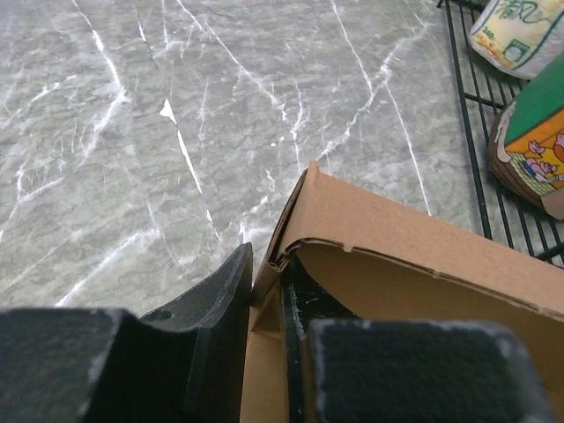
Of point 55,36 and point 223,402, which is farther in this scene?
point 55,36

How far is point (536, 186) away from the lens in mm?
259

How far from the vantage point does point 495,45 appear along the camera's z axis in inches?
14.47

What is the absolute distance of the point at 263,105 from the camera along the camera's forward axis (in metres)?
0.304

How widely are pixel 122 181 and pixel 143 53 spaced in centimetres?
14.7

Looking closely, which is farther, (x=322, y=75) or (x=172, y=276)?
(x=322, y=75)

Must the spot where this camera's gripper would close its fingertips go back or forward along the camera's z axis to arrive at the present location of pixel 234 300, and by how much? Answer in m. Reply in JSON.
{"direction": "back", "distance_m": 0.058}

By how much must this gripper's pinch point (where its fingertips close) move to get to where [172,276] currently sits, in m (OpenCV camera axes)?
(-0.060, 0.020, 0.059)

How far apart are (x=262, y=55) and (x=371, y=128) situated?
13.2 centimetres

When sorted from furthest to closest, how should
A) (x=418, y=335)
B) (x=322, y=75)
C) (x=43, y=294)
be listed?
(x=322, y=75), (x=43, y=294), (x=418, y=335)

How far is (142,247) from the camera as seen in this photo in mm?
215

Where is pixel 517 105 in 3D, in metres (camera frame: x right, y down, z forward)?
(0.192, -0.088, 0.276)

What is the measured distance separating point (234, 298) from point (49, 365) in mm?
62

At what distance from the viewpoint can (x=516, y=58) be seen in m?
0.361

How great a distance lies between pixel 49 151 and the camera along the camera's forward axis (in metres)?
0.240

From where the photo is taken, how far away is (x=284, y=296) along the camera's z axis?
0.092 meters

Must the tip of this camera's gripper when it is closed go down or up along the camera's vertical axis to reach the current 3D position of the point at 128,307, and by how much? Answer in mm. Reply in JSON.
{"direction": "down", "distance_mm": 36}

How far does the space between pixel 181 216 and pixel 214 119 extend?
0.316ft

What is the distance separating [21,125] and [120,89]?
0.251 ft

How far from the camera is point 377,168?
0.287m

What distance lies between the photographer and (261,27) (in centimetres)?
36.9

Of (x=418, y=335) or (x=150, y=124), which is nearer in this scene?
(x=418, y=335)

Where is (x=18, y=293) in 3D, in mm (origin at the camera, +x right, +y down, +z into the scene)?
(-145, 44, 188)

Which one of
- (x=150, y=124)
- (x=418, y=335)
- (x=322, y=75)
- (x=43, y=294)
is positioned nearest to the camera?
(x=418, y=335)

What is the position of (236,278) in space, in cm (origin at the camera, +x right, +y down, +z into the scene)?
(-1.3, 1.9, 10.5)

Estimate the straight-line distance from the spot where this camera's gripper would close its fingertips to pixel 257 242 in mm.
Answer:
81
